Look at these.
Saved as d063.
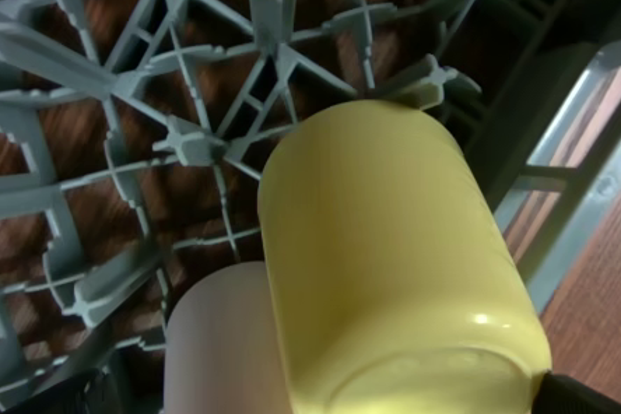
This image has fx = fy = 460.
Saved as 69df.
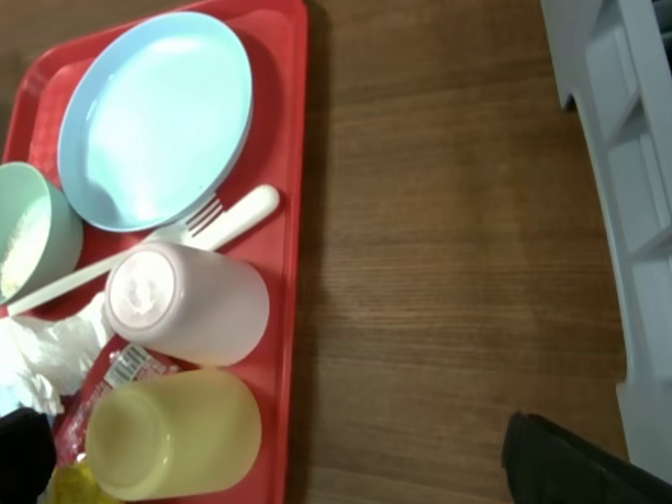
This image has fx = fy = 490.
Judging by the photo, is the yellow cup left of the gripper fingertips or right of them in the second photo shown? left
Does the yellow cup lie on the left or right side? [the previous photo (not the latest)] right
